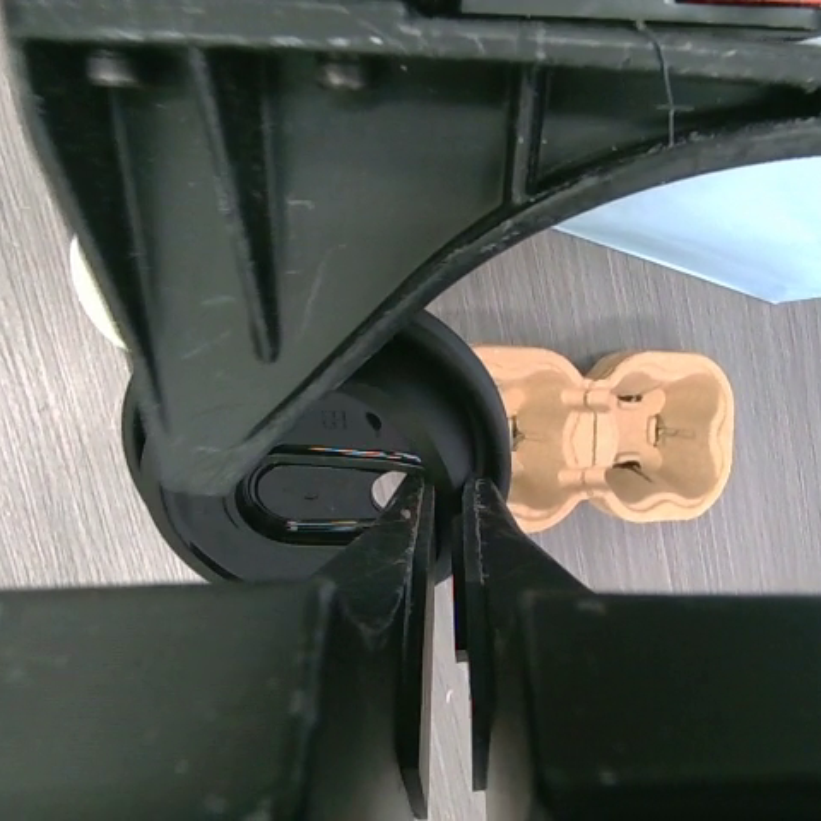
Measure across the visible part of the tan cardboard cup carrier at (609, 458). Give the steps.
Real size ≈ 9.4 cm
Edges: (601, 360), (614, 515)
Size in the image = √((614 - 601)² + (515 - 360)²) = 156 px
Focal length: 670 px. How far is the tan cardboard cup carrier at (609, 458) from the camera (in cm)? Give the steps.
Distance = focal length · real size / size in the image = 670 · 9.4 / 156 = 40.4 cm
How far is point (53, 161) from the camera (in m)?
0.086
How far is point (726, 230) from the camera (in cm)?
37.2
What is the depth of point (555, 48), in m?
0.076
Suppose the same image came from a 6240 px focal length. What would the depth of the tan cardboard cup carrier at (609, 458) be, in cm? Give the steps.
Distance = focal length · real size / size in the image = 6240 · 9.4 / 156 = 376.0 cm
